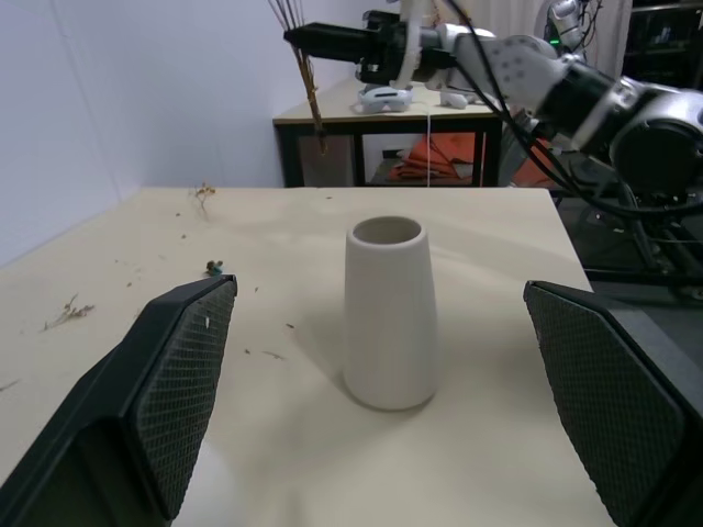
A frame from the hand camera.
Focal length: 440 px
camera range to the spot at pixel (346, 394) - 33 centimeters
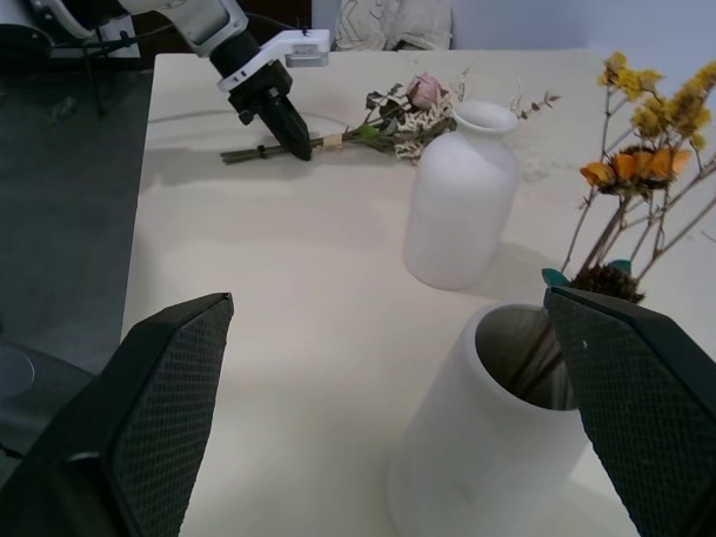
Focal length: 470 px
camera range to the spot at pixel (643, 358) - 7 centimeters
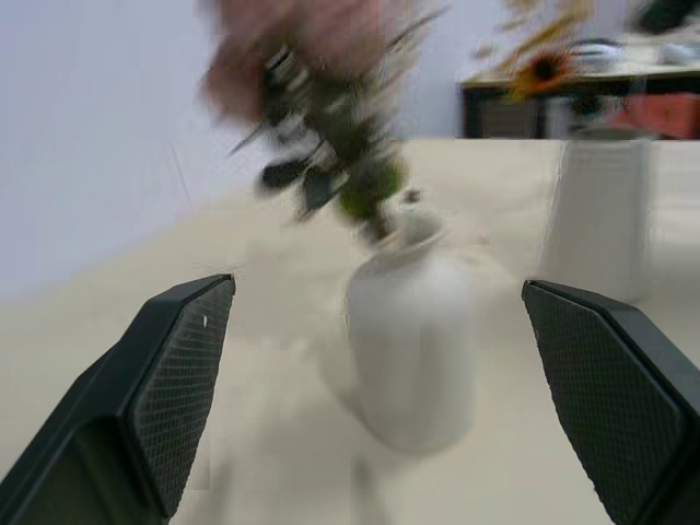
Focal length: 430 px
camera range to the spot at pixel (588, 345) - 8 centimeters
